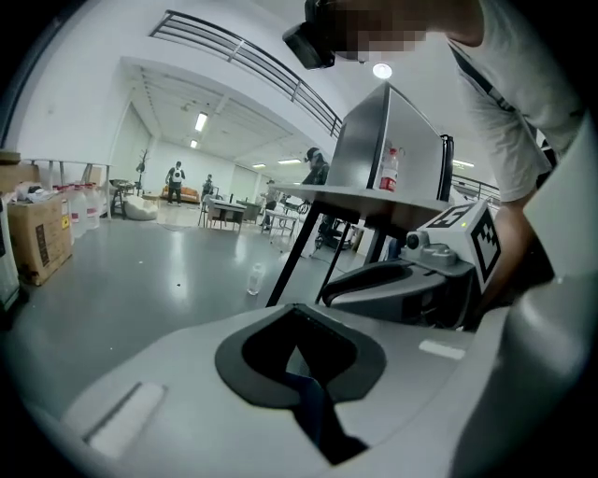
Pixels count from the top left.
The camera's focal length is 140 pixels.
The camera's distance to the red label located at (388, 185) comes out to 485 mm.
Of the silver fridge located at (379, 141) and the surface at (187, 129), the camera is farther from the surface at (187, 129).
Between the surface at (389, 146) and the table located at (356, 195), the object deeper in the scene is the surface at (389, 146).
